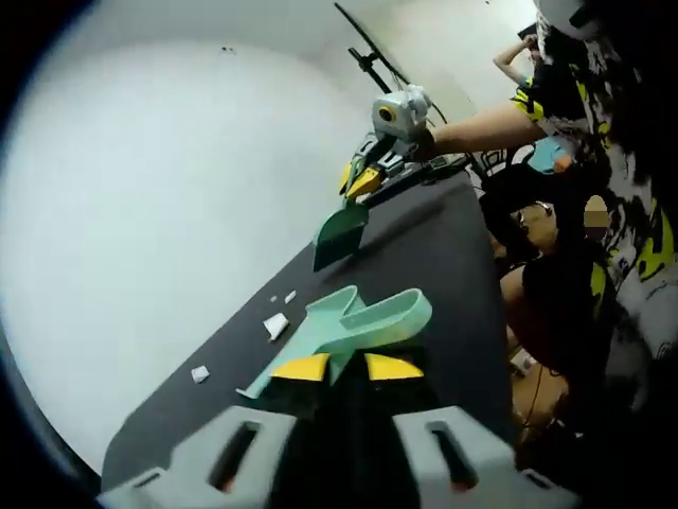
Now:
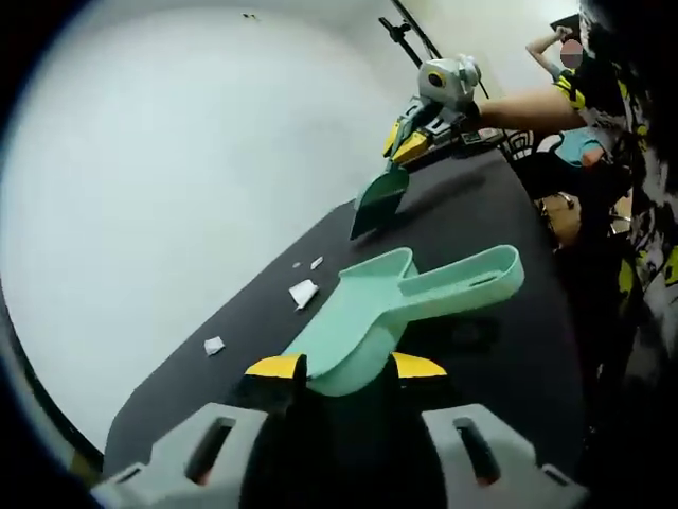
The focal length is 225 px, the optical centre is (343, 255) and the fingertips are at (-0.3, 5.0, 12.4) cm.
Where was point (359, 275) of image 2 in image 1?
[321, 308]
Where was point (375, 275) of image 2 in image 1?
[331, 310]
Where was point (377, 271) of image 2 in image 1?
[332, 308]
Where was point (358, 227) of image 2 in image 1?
[320, 261]
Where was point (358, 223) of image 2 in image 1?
[319, 258]
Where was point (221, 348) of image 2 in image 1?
[207, 376]
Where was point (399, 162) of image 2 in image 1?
[355, 198]
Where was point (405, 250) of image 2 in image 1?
[352, 288]
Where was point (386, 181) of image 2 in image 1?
[343, 217]
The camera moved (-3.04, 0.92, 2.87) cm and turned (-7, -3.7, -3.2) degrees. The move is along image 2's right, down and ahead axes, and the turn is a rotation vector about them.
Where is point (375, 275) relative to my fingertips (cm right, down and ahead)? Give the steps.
Same point in image 1: (331, 310)
Lens distortion: small
Without the rotation = (331, 310) rotated by (7, 3.7, 3.2) degrees = (343, 281)
Disparity in x = 343 - 375 = -32 px
Pixels from centre = 343 - 343 = 0 px
Depth = (focal length × move right - pixels from centre × move ahead) / disparity = (225 × (-3.04) - 0 × 2.87) / (-32) = (-684 - 0) / (-32) = -684 / (-32) = 21.4 cm
Right of the camera = (x - centre x) × depth / focal length = (375 - 343) × 21.4 / 225 = 3.0 cm
Down from the camera = (y - centre y) × depth / focal length = (275 - 255) × 21.4 / 225 = 1.9 cm
Offset = (right, down, depth) - fingertips = (3.0, 1.9, 21.4) - (-0.3, 5.0, 12.4) = (3.3, -3.1, 9.0) cm
Would the fingertips close on that exact spot? no
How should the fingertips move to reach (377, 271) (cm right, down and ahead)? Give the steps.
Same point in image 1: (332, 308)
Lens distortion: small
Without the rotation = (332, 308) rotated by (7, 3.7, 3.2) degrees = (345, 279)
Disparity in x = 345 - 377 = -32 px
Pixels from centre = 345 - 343 = 2 px
Depth = (focal length × move right - pixels from centre × move ahead) / disparity = (225 × (-3.04) - 2 × 2.87) / (-32) = (-684 - 5.74) / (-32) = -689.74 / (-32) = 21.6 cm
Right of the camera = (x - centre x) × depth / focal length = (377 - 343) × 21.6 / 225 = 3.3 cm
Down from the camera = (y - centre y) × depth / focal length = (271 - 255) × 21.6 / 225 = 1.5 cm
Offset = (right, down, depth) - fingertips = (3.3, 1.5, 21.6) - (-0.3, 5.0, 12.4) = (3.6, -3.5, 9.2) cm
Would the fingertips close on that exact spot? no
